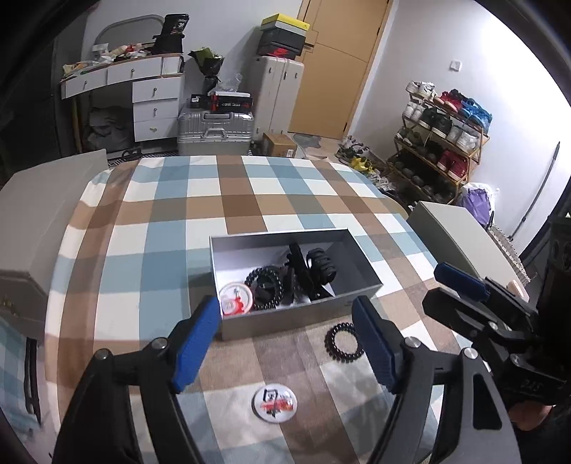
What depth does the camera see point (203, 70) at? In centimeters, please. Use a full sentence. From the lens, point (203, 70) is about 118.9 centimeters away.
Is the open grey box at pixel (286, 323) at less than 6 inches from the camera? no
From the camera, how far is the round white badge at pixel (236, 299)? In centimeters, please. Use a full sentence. The depth of the round white badge at pixel (236, 299) is 24.0 centimeters.
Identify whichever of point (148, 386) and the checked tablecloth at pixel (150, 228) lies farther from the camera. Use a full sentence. In this photo, of point (148, 386) and the checked tablecloth at pixel (150, 228), the more distant one is the checked tablecloth at pixel (150, 228).
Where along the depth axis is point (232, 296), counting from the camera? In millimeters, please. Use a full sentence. The range from the camera to point (232, 296) is 243 millimeters.
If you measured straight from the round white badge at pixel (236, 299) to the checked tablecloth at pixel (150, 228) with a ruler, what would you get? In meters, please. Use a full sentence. A straight line from the round white badge at pixel (236, 299) to the checked tablecloth at pixel (150, 228) would be 0.184 meters long.
